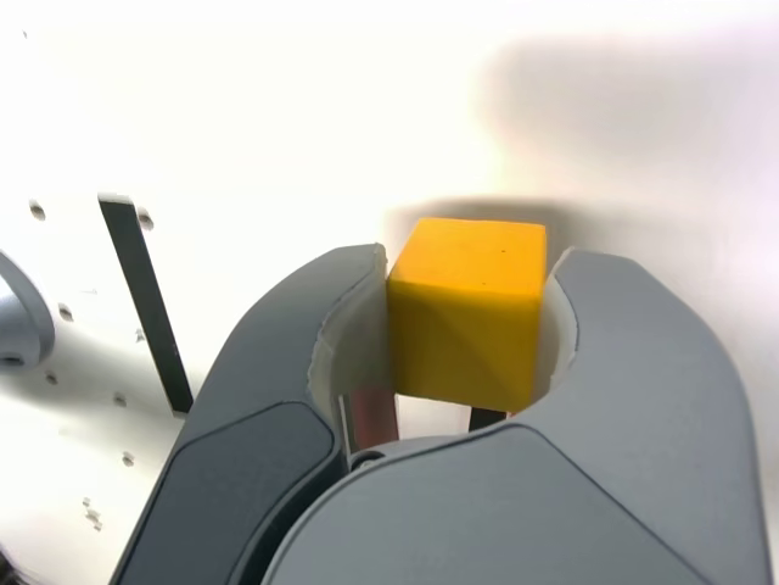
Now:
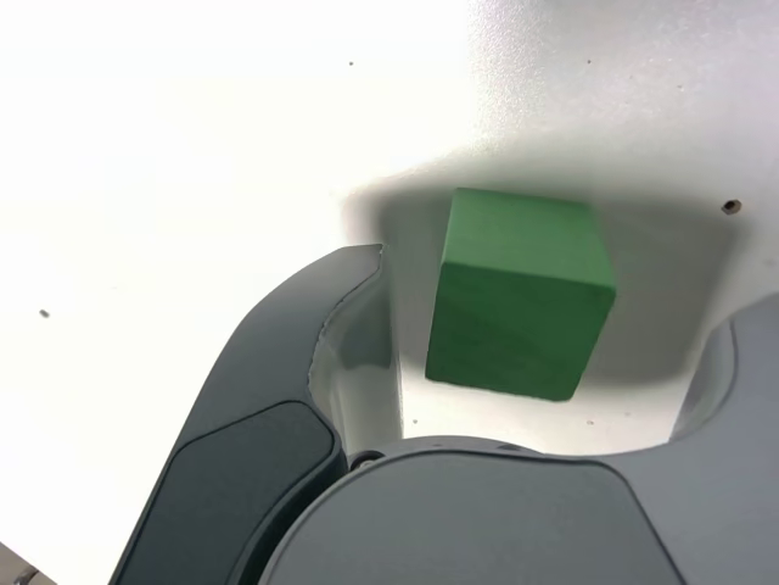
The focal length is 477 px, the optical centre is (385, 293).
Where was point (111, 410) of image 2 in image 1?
out of view
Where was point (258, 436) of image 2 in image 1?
on the gripper
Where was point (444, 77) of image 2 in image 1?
out of view
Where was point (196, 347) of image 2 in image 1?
out of view
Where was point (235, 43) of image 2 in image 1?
out of view
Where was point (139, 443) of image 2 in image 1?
out of view
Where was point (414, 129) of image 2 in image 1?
out of view
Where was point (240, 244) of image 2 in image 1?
out of view
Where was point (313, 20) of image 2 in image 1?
out of view
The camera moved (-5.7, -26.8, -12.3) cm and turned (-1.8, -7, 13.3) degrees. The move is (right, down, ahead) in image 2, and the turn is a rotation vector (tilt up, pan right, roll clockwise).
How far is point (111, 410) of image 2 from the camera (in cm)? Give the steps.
Same point in image 1: out of view, so can't triangulate
Estimated depth ≈ 24.9 cm
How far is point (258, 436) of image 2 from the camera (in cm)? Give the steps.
Same point in image 1: it moves with the camera, so can't triangulate
Estimated depth ≈ 7.0 cm
